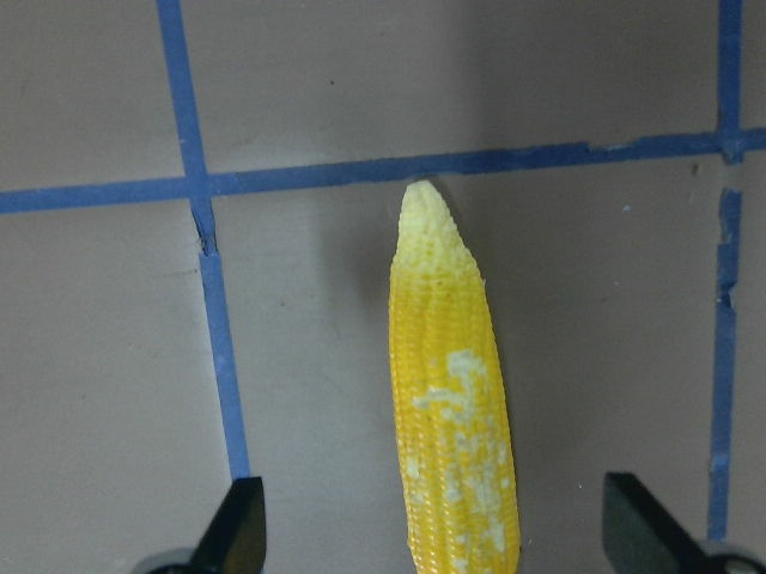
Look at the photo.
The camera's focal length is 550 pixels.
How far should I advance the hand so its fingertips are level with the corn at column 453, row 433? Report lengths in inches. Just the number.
1.4
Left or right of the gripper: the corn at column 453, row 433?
right
